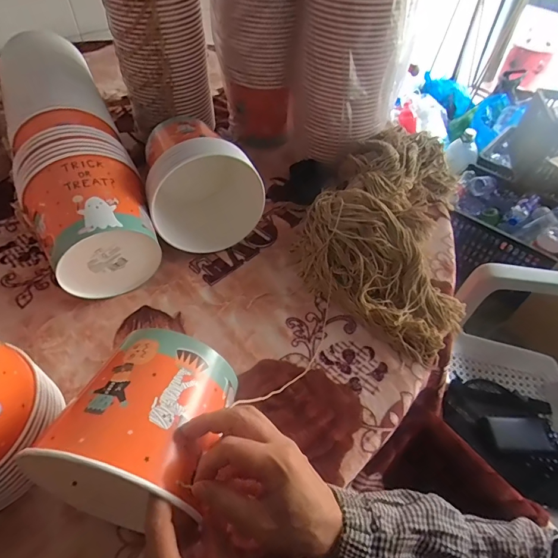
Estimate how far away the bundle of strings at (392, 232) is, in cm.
62.3
